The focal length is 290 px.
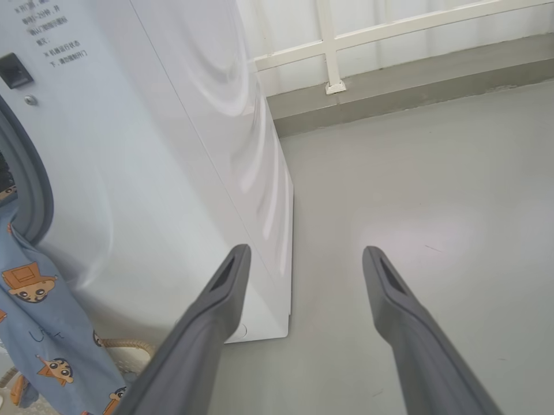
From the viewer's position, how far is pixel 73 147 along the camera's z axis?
25.4 cm

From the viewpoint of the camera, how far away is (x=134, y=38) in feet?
0.66

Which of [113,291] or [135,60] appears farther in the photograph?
[113,291]

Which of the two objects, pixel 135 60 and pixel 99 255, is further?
pixel 99 255

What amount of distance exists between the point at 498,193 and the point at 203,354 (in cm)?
68.7

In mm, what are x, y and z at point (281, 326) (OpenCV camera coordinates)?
(8, 181, 434)

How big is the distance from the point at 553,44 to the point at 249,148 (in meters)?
1.10

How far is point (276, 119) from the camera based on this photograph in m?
0.98

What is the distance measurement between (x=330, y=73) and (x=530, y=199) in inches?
27.83

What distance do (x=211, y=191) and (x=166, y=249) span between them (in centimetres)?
8.8

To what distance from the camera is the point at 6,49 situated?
20.4 centimetres

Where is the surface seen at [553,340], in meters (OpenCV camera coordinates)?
(0.376, 0.182, 0.347)

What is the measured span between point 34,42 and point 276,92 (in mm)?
997

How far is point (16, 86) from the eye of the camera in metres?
0.22

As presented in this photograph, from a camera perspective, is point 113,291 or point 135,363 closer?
point 113,291

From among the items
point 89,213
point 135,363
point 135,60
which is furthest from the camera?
point 135,363

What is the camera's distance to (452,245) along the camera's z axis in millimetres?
505

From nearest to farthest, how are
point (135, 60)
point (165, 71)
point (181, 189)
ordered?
1. point (135, 60)
2. point (165, 71)
3. point (181, 189)

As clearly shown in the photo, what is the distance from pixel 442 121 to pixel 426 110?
0.318 ft

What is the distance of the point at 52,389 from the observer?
0.37 m

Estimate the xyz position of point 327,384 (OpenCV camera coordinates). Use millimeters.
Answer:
(74, 258, 408)

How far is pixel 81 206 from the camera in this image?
0.30 meters

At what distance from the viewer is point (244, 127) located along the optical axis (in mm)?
407
